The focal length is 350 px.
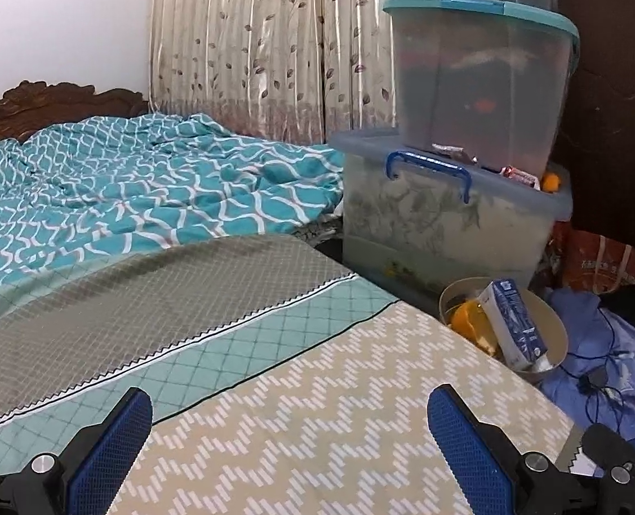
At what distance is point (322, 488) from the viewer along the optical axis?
0.720 feet

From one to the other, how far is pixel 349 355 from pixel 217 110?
1.773 meters

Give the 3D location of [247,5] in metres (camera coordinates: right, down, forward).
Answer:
(-0.309, -1.269, 1.360)

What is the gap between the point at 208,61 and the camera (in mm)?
1653

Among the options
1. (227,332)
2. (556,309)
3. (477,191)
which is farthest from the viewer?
(556,309)

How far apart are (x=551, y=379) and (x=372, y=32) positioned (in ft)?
4.117

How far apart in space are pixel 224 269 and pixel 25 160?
1.673 metres

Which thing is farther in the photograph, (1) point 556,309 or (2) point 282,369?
(1) point 556,309

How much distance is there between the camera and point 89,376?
297 mm

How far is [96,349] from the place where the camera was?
338 mm

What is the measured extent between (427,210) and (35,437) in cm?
64.2

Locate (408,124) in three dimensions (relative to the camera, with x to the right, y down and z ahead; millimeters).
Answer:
(177, -261, 624)

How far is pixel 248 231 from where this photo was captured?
660mm

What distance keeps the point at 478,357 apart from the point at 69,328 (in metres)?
0.513

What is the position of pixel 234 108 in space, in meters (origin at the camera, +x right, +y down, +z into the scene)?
(-0.420, -0.797, 1.680)

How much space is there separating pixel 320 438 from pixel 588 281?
1.152m

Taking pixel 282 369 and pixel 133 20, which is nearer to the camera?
pixel 282 369

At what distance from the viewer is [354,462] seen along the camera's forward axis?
243 millimetres

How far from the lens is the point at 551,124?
459 millimetres

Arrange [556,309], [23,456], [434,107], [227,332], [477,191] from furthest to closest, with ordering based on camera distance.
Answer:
[556,309]
[434,107]
[477,191]
[227,332]
[23,456]

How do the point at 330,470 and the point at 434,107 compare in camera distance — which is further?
the point at 434,107

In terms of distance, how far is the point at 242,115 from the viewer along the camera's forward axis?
167.5cm

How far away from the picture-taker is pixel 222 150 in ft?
4.187
